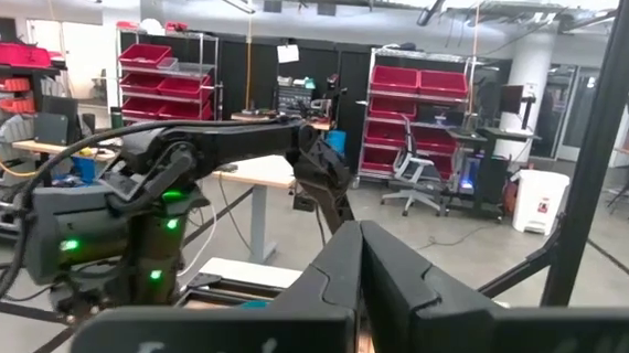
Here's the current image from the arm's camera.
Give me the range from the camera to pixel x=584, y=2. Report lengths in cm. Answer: 440.1cm.
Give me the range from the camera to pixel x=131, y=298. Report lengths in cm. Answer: 36.8cm.
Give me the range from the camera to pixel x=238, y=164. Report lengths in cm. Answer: 231.0cm.
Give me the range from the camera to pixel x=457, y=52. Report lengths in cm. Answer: 511.5cm.
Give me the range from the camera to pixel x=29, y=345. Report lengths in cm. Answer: 179.1cm.
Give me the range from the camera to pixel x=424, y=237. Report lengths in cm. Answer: 337.9cm.
